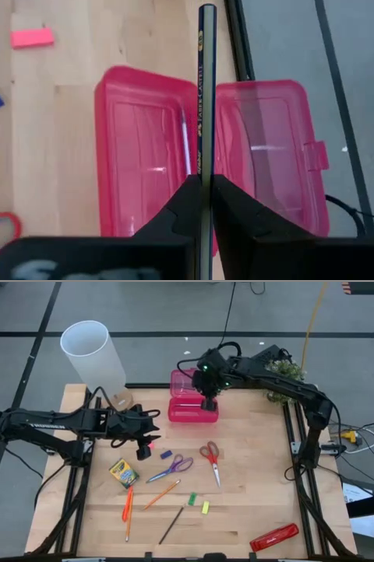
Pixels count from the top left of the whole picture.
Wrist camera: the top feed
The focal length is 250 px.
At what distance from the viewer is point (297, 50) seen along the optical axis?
4.966ft

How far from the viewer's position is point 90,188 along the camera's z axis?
0.979ft

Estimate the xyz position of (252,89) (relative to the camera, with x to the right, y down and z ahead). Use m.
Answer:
(0.088, -0.068, 0.347)

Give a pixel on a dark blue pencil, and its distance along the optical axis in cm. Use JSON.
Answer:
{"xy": [205, 92], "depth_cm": 10.1}

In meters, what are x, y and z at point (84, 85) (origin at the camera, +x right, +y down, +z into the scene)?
(-0.132, -0.069, 0.318)

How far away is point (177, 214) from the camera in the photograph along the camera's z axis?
69 mm

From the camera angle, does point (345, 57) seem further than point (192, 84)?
Yes

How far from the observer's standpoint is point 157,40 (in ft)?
1.175

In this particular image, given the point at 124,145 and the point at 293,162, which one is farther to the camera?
the point at 293,162

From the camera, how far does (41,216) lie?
27.9 centimetres

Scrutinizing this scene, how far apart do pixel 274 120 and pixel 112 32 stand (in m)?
0.254

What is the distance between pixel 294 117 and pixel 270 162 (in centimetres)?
7.0

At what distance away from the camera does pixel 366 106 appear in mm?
1579

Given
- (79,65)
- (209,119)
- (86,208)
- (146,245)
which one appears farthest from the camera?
(79,65)

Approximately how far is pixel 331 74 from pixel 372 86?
0.309m

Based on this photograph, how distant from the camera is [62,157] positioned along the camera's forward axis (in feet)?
0.970

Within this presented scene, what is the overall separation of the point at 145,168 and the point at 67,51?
0.596ft

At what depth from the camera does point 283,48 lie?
4.862 feet
